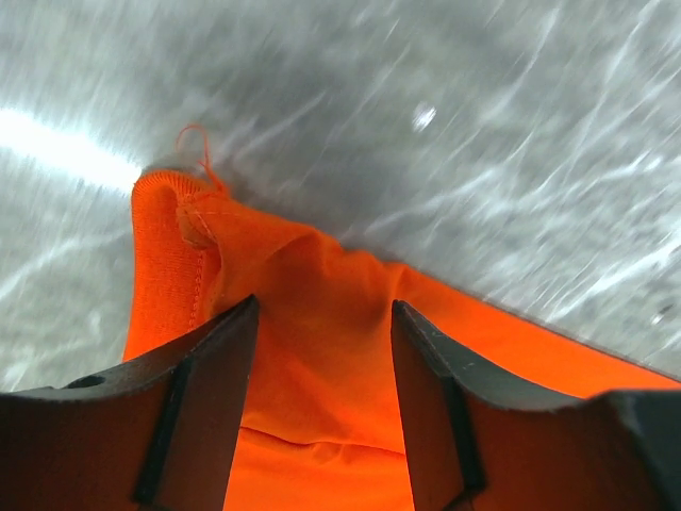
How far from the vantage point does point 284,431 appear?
0.17m

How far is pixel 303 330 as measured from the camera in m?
0.16

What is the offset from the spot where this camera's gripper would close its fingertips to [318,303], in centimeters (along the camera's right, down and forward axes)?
(-0.2, -0.1, 0.3)

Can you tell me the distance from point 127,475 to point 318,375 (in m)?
0.11

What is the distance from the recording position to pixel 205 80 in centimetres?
11.6

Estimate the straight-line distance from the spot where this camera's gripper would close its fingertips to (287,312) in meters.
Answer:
0.01

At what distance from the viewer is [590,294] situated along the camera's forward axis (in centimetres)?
19.4

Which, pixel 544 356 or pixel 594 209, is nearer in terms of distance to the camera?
pixel 594 209

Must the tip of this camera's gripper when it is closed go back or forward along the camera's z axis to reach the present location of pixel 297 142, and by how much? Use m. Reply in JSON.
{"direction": "back", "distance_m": 0.020}

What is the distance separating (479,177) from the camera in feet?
0.49

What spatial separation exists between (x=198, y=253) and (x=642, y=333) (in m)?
0.23

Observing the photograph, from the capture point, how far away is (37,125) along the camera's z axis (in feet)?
0.36

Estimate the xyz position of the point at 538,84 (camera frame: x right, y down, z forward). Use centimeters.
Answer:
(6.8, -5.9, 14.0)

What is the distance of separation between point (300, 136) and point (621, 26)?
0.11 meters

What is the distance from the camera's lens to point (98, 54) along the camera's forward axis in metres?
0.11

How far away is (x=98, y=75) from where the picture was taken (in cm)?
10.9

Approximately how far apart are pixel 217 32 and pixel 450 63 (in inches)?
2.76

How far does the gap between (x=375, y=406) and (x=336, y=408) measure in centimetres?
1.7

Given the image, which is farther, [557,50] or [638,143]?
[638,143]

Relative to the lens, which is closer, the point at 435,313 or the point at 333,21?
the point at 333,21

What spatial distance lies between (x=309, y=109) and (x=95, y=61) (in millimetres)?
58

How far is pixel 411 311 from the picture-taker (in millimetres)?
132

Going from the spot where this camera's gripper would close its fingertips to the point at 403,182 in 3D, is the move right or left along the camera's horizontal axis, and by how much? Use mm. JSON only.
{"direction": "right", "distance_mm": 28}

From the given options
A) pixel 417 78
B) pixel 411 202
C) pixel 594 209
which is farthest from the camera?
pixel 594 209

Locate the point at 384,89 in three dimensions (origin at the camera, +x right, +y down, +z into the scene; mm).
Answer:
(14, -52, 128)

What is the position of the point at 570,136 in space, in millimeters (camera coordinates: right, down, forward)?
(85, -45, 152)

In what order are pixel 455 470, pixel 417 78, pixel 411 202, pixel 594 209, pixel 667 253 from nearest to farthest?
1. pixel 455 470
2. pixel 417 78
3. pixel 411 202
4. pixel 594 209
5. pixel 667 253
